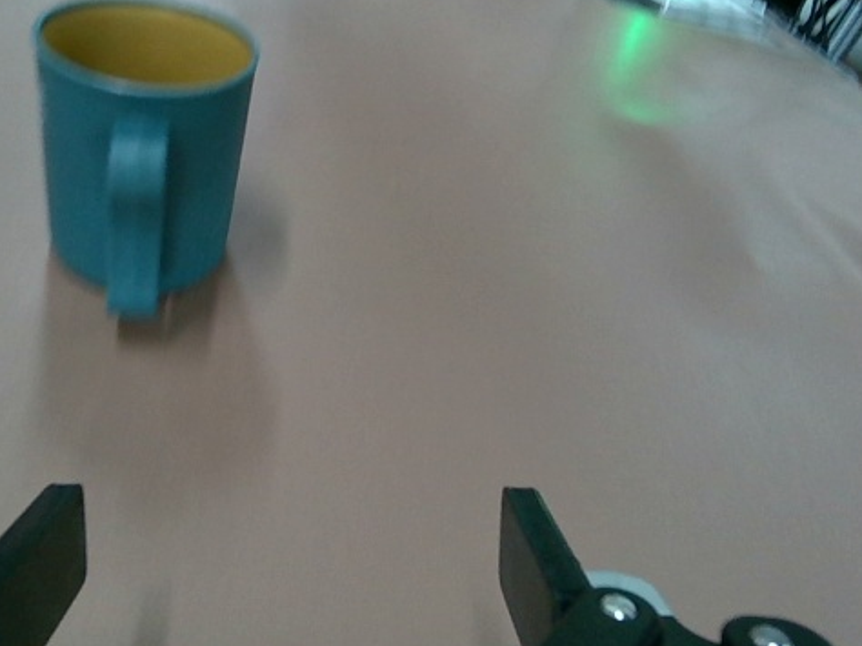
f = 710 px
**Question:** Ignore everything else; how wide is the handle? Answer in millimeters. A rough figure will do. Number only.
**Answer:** 18

